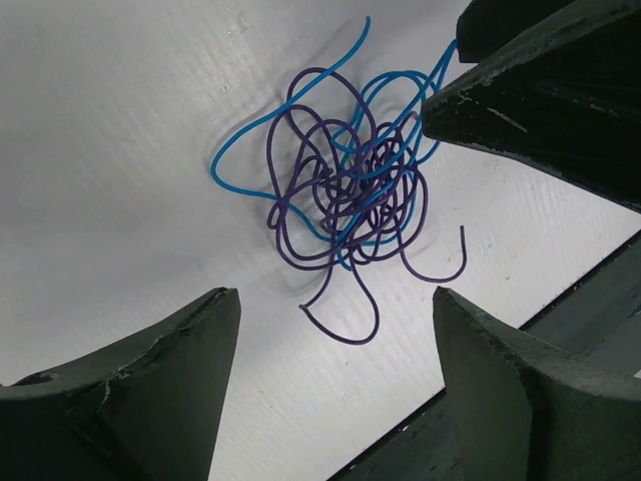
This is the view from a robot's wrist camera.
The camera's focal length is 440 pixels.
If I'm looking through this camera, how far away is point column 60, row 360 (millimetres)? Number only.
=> 183
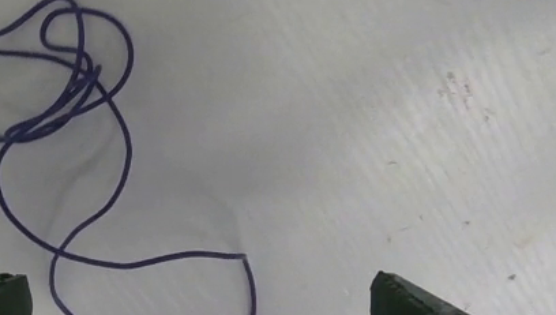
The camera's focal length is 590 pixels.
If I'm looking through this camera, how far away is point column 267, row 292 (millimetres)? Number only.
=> 223
